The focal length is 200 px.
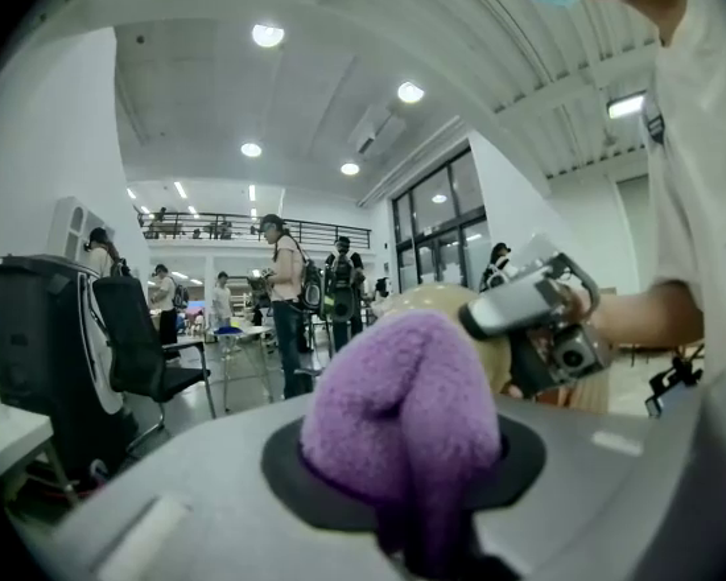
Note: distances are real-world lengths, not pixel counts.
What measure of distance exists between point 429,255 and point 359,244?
2682 mm

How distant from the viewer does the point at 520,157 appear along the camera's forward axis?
1.669 meters

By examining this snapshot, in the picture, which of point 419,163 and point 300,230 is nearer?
point 419,163

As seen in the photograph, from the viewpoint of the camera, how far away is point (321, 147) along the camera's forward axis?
5.373m

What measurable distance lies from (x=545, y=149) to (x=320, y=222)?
21.035ft

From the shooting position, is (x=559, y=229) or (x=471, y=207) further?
(x=471, y=207)

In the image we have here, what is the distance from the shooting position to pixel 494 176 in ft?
10.525

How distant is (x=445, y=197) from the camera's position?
16.166 feet

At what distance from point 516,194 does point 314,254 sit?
574.0 cm

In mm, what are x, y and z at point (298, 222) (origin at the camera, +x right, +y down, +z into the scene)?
(-2153, -2224, 6360)

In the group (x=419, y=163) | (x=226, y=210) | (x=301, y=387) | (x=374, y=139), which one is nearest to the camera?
(x=301, y=387)

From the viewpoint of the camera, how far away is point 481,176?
3479 millimetres

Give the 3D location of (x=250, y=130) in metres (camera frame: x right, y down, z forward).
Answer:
(-3.289, -4.350, 4.344)

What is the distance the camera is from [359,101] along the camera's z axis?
3811 mm

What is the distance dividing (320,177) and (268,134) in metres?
2.206

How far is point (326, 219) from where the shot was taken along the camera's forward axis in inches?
267.46

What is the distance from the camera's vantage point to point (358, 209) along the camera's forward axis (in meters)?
7.289

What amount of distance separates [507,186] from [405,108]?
10.677 feet

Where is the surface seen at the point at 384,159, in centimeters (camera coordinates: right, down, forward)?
(61.3, -437.5, 585.5)

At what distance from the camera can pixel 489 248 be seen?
3.951 meters

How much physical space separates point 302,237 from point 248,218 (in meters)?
1.871

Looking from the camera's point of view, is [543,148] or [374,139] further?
[374,139]

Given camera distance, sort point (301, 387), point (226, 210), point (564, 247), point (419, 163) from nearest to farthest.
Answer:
point (301, 387), point (564, 247), point (419, 163), point (226, 210)
